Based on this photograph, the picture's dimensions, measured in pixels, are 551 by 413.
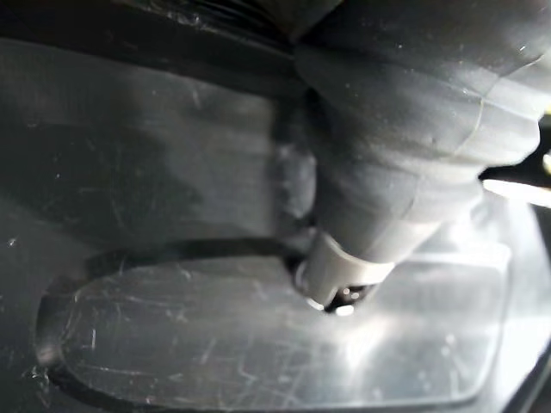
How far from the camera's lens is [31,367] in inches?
6.09

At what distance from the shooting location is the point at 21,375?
0.153 m

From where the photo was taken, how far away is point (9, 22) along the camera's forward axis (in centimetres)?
16.4
